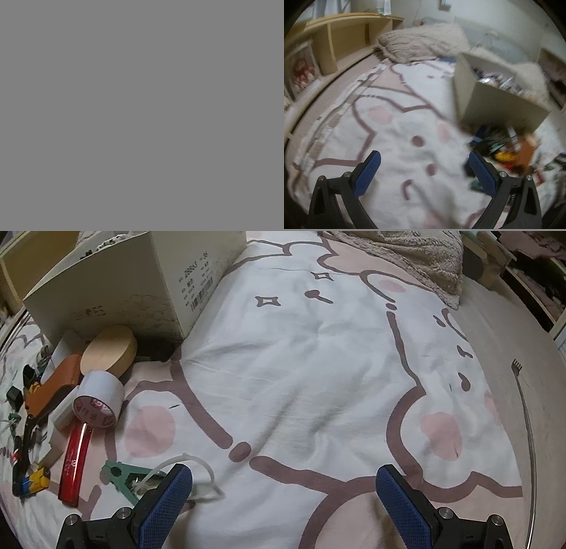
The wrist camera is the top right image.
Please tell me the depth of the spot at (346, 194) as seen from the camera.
Estimated at 42 mm.
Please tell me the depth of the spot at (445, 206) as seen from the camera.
Estimated at 113 mm.
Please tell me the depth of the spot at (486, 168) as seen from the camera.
Estimated at 74 mm.
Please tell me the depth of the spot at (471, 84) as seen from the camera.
Estimated at 188 mm.
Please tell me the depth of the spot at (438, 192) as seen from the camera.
Estimated at 130 mm.
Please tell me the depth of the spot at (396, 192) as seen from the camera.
Estimated at 122 mm.
